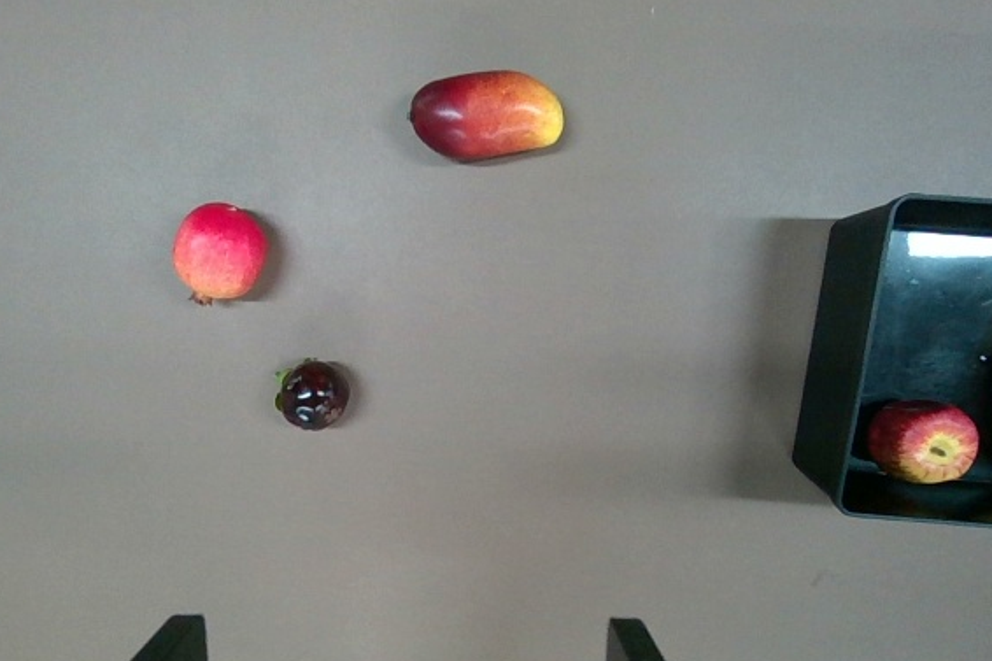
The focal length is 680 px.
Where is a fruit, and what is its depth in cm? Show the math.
Pixel: (475, 116)
Endpoints: (414, 126), (559, 102)
Apparent span = √((559 - 414)² + (126 - 102)²) = 147 px
True span ≈ 11.6 cm
Distance from the camera = focal length · true span / apparent span = 680 · 11.6 / 147 = 53.7 cm
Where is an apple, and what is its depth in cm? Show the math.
Pixel: (921, 440)
Endpoints: (923, 400), (923, 483)
Apparent span = 483 - 400 = 83 px
True span ≈ 6.8 cm
Distance from the camera = focal length · true span / apparent span = 680 · 6.8 / 83 = 55.7 cm
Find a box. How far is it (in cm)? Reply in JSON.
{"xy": [908, 326], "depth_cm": 59.4}
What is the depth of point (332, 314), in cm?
61.4
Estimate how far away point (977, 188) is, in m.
0.57
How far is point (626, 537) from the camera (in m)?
0.64
